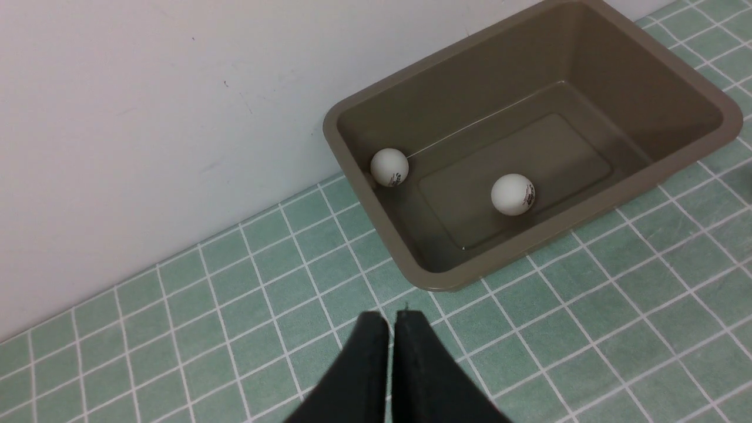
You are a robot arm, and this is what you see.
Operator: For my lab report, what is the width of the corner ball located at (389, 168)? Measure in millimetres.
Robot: 40 millimetres.
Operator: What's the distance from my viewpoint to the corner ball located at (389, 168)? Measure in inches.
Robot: 21.1 inches.
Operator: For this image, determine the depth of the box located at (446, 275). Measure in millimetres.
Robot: 401 millimetres.
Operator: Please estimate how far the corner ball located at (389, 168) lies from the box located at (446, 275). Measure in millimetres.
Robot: 169 millimetres.
